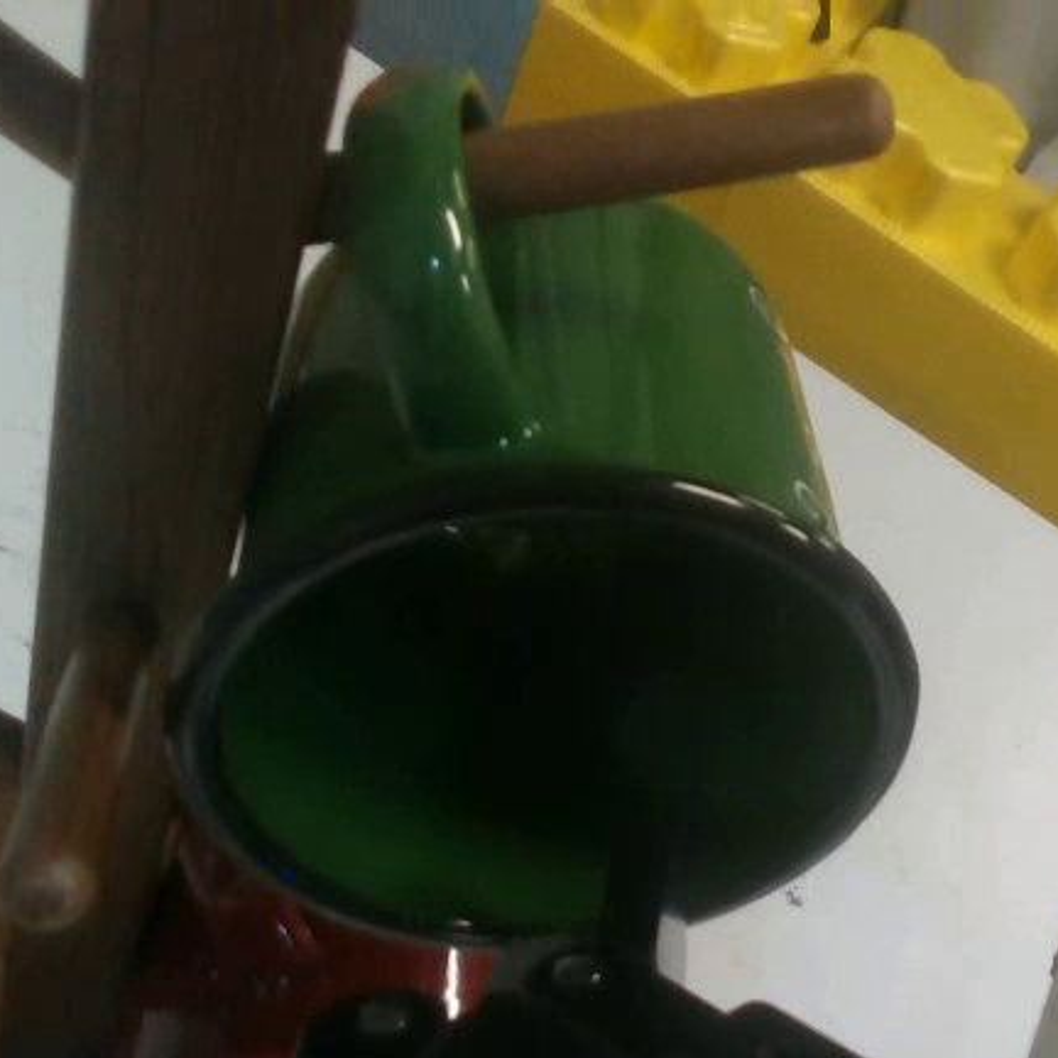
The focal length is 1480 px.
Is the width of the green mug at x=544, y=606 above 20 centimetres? no
